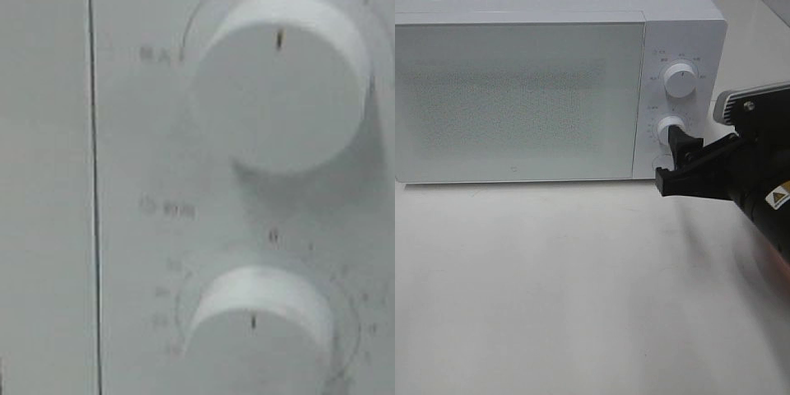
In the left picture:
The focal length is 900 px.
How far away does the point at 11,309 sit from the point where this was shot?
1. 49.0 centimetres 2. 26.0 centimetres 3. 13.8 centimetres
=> 2
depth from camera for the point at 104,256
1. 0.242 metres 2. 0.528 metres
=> 1
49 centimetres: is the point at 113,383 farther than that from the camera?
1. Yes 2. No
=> 2
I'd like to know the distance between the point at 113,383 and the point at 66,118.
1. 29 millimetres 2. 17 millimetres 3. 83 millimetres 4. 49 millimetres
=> 3
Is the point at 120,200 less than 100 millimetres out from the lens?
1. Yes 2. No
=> 2
